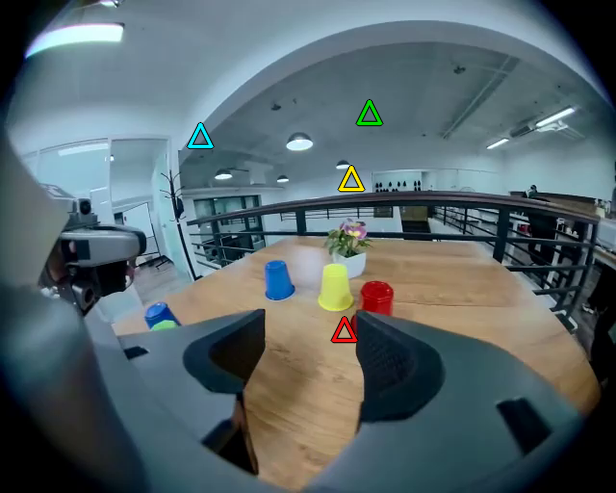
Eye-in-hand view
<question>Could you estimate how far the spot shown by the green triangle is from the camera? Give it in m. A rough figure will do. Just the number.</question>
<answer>2.8</answer>
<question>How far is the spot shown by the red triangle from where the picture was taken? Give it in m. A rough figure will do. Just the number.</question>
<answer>0.2</answer>
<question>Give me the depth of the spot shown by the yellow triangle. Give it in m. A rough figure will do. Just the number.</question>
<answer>5.4</answer>
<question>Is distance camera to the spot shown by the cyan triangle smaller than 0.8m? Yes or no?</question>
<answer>no</answer>
